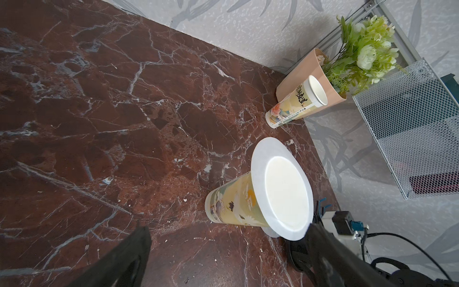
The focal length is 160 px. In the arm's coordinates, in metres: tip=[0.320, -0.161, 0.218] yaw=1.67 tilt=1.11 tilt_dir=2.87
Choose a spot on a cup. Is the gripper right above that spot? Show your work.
Cup: at (306, 99)
Going straight down, the gripper lands at: (147, 238)
Gap right in the image ≈ 0.304 m
Gap up in the image ≈ 0.311 m
Image right, in the arm's axes = (cos(yaw), sin(yaw)) = (cos(1.67), sin(1.67)) = (-0.099, 0.995)
Image up, in the arm's axes = (-sin(yaw), cos(yaw)) = (-0.995, -0.099)
Move = gap right × image right + gap up × image up = 0.304 × (-0.099, 0.995) + 0.311 × (-0.995, -0.099) = (-0.340, 0.272) m
New position = tip + move = (0.320, -0.161) + (-0.340, 0.272) = (-0.020, 0.111) m
Length of the move = √((-0.340)² + 0.272²) = 0.435 m
Lined up (within 0.02 m)? 0.435 ≥ 0.02, so no
